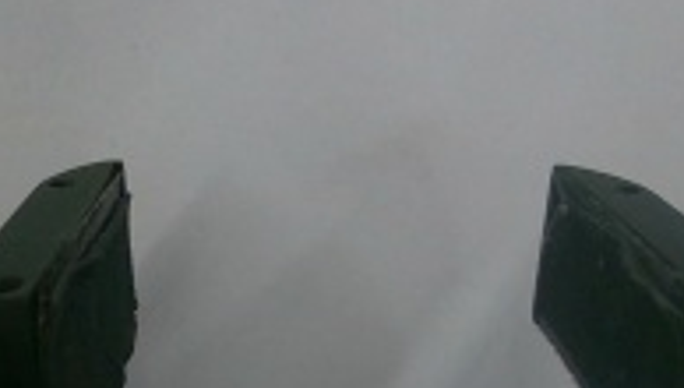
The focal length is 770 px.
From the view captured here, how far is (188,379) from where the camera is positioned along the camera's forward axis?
4.76 inches

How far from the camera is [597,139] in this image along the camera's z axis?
5.64 inches

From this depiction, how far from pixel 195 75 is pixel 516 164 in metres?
0.059

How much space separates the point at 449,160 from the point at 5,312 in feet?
0.283

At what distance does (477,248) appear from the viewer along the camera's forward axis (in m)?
0.135

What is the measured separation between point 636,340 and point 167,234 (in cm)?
7.4

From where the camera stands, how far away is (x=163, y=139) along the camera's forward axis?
12.8 cm

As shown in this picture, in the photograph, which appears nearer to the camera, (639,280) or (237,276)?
(639,280)

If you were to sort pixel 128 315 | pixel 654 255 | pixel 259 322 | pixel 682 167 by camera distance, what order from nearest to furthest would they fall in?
pixel 654 255, pixel 128 315, pixel 259 322, pixel 682 167

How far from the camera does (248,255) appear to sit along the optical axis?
0.127m

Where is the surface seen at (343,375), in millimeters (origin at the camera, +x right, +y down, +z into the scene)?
(0, 30, 126)

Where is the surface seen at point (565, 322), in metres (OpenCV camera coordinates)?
(0.029, 0.017, 0.101)

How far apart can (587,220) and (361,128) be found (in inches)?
1.97

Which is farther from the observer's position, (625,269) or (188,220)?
(188,220)

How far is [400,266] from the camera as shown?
131mm

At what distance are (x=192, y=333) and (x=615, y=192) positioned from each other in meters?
0.067

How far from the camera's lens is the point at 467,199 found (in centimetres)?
13.6

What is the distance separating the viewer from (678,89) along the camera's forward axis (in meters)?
0.148

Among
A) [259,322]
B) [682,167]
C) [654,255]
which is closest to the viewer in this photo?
[654,255]

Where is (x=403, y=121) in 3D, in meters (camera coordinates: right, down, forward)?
(0.011, -0.013, 0.137)

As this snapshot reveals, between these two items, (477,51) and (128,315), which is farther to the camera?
(477,51)

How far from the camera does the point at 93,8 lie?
130 mm

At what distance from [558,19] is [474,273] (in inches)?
2.00
